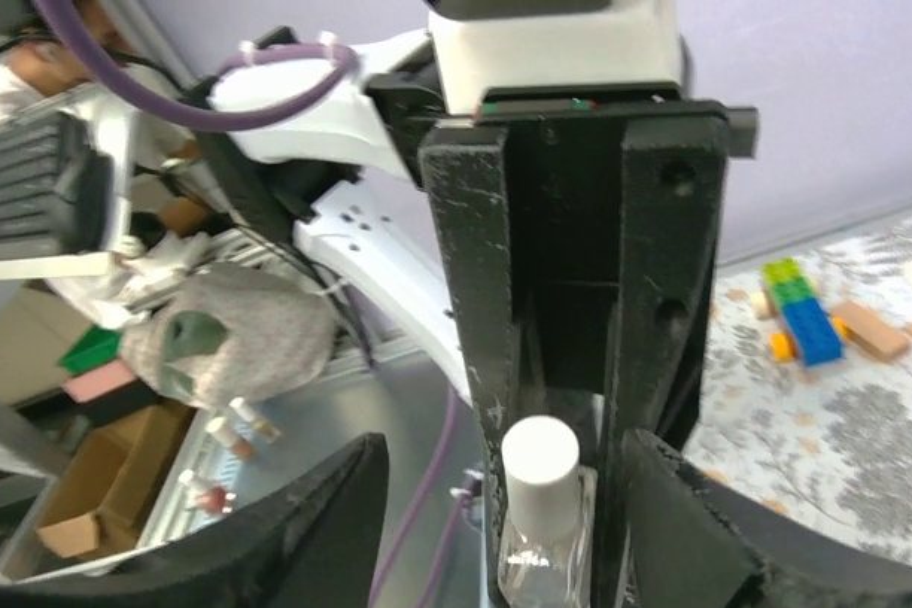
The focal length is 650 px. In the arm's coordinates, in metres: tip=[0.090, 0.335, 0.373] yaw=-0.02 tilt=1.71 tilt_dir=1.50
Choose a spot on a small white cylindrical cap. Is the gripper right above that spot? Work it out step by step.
Small white cylindrical cap: at (538, 446)
Going straight down, the gripper lands: below the image
Offset right in the image ≈ 0.012 m
Offset up in the image ≈ -0.014 m, ignoring height (the point only appears above the landing spot because of the viewpoint)
Image right, in the arm's axes = (cos(yaw), sin(yaw)) = (cos(-0.02), sin(-0.02)) = (1.000, -0.020)
Image up, in the arm's axes = (-sin(yaw), cos(yaw)) = (0.020, 1.000)
Move = offset right * image right + offset up * image up = 0.012 * (1.000, -0.020) + (-0.014) * (0.020, 1.000) = (0.012, -0.014) m
Goal = tip + move = (0.090, 0.335) + (0.012, -0.014) = (0.102, 0.321) m
Distance to move = sqrt(0.012^2 + (-0.014)^2) = 0.018 m
Lined up (within 0.02 m)? 0.018 < 0.02, so yes
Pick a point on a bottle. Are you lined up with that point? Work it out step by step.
Bottle: at (550, 485)
Going straight down, the gripper lands: below the image
Offset right in the image ≈ 0.013 m
Offset up in the image ≈ -0.021 m, ignoring height (the point only appears above the landing spot because of the viewpoint)
Image right, in the arm's axes = (cos(yaw), sin(yaw)) = (cos(-0.02), sin(-0.02)) = (1.000, -0.020)
Image up, in the arm's axes = (-sin(yaw), cos(yaw)) = (0.020, 1.000)
Move = offset right * image right + offset up * image up = 0.013 * (1.000, -0.020) + (-0.021) * (0.020, 1.000) = (0.013, -0.021) m
Goal = tip + move = (0.090, 0.335) + (0.013, -0.021) = (0.103, 0.314) m
Distance to move = sqrt(0.013^2 + (-0.021)^2) = 0.025 m
Lined up (within 0.02 m)? 0.025 >= 0.02, so no
